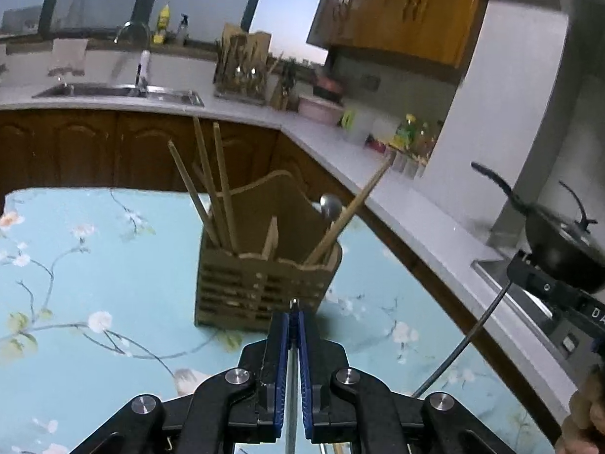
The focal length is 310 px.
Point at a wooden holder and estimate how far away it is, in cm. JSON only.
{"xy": [239, 291], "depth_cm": 32.8}
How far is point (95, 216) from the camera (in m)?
0.451
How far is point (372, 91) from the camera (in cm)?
154.4
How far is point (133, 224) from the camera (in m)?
0.471
